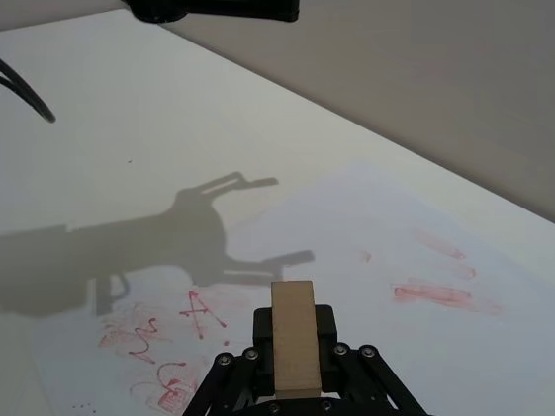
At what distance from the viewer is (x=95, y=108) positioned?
433 mm

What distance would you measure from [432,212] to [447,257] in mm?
50

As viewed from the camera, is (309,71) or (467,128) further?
(309,71)

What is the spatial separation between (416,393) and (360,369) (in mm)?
117

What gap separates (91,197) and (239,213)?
0.422 ft

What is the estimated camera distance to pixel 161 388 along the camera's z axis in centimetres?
23.3

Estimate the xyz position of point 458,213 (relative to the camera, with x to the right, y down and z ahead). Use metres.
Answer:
(0.158, 0.005, 0.334)

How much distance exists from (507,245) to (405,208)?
0.283ft

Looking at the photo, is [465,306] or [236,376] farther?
[465,306]

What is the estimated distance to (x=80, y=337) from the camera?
0.252m

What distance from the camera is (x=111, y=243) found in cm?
29.9

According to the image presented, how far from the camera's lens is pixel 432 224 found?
1.057 ft

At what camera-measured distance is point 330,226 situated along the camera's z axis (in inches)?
12.39

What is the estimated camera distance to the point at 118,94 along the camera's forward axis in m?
0.458

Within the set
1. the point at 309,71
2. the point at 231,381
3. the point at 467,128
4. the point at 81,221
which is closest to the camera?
the point at 231,381

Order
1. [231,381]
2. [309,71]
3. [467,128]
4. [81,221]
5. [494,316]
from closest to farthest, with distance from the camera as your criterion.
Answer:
[231,381] < [494,316] < [81,221] < [467,128] < [309,71]

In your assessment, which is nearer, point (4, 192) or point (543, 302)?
point (543, 302)

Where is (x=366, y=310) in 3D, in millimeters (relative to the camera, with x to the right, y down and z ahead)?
(61, 70, 262)

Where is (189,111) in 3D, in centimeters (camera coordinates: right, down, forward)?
(-9.7, -10.7, 43.2)

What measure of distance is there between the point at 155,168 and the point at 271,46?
0.766 feet

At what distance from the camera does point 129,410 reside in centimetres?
22.5

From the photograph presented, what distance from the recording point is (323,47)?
17.17 inches

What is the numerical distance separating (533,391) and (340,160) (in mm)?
239
